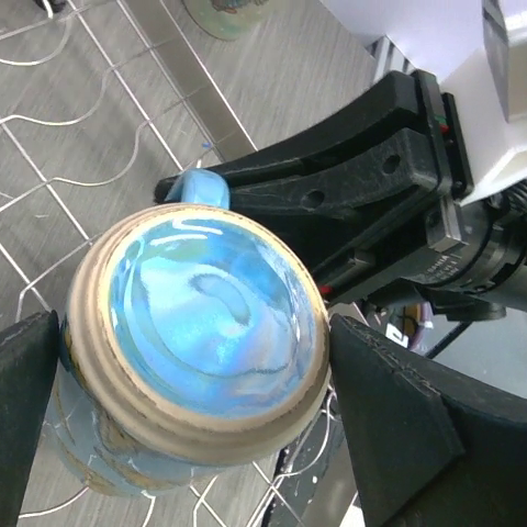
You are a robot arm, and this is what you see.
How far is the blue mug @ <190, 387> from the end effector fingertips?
Distance from the claw tips to the blue mug @ <190, 387> is estimated at 2.6 cm.

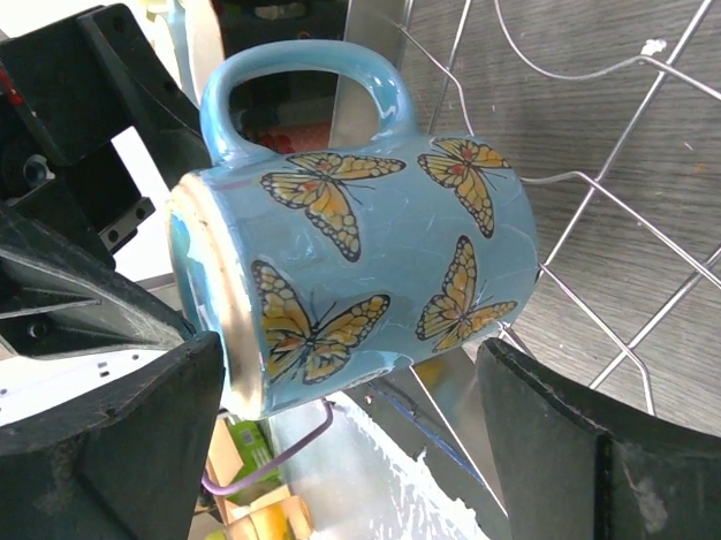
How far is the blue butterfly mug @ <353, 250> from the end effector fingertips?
Distance from the claw tips to the blue butterfly mug @ <353, 250> is estimated at 2.8 cm.

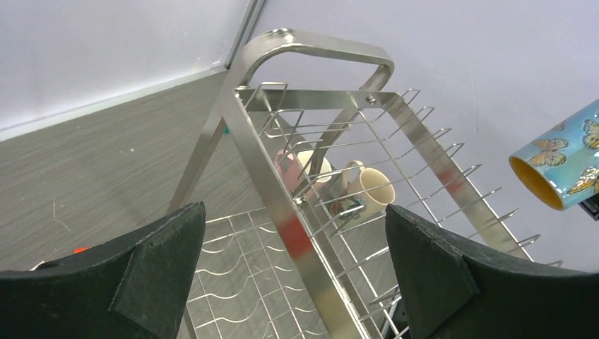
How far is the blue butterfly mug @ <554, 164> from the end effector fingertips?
Distance from the claw tips to the blue butterfly mug @ <554, 164> is estimated at 33.7 cm.

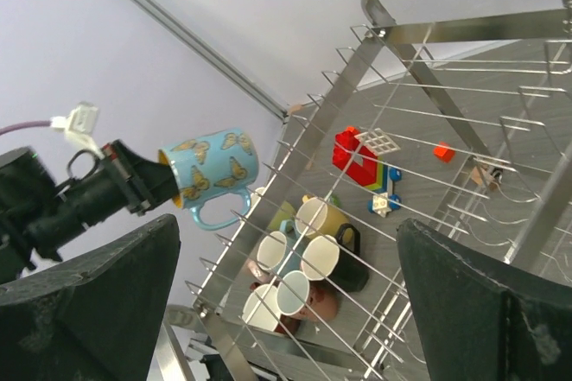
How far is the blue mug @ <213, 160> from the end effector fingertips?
Distance from the claw tips to the blue mug @ <213, 160> is estimated at 34.7 cm.

